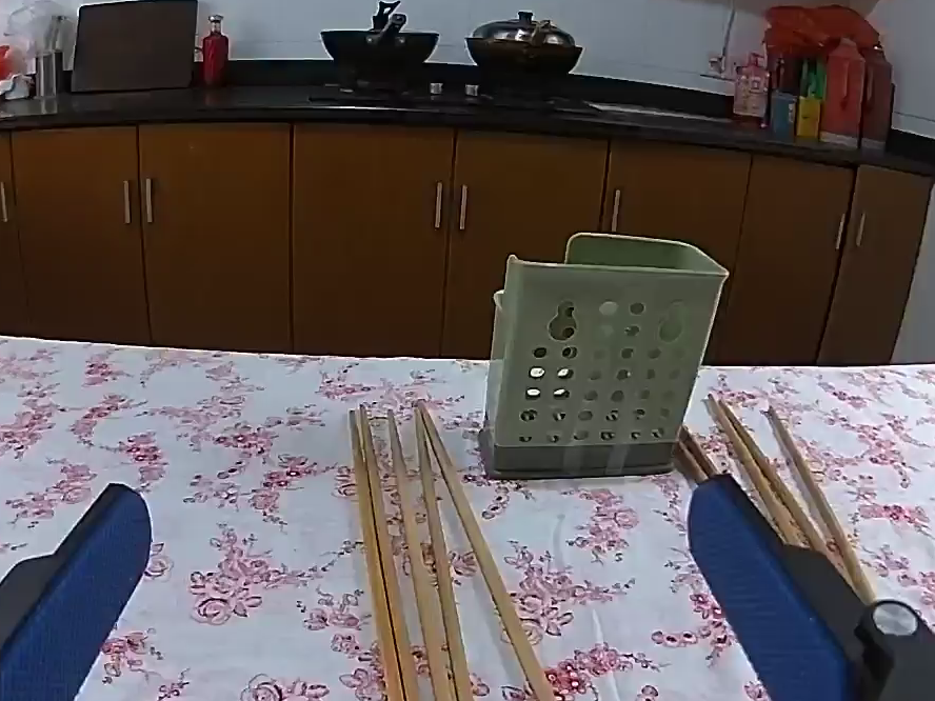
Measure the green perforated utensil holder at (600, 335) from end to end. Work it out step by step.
Physical size ≈ 15.7 cm
Edges: (593, 476), (615, 235)
Size in the image = √((615 - 593)² + (476 - 235)²) = 242 px
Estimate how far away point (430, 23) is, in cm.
191.2
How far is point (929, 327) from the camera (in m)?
1.619
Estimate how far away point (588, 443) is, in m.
0.394
